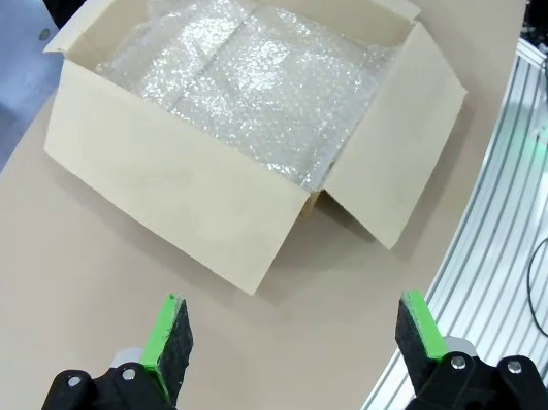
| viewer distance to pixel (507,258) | 57.4 centimetres |
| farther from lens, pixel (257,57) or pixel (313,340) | pixel (257,57) |
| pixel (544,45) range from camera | 152.4 centimetres |
